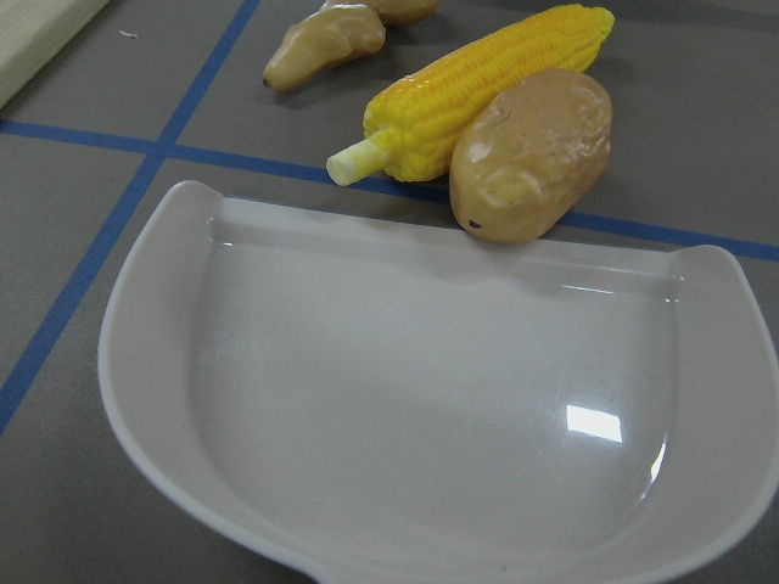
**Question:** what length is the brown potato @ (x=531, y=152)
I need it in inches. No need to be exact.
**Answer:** approx. 3 inches

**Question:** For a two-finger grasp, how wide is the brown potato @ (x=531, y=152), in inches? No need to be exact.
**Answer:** approx. 2 inches

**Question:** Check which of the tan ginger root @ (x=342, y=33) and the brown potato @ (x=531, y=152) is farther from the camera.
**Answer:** the tan ginger root

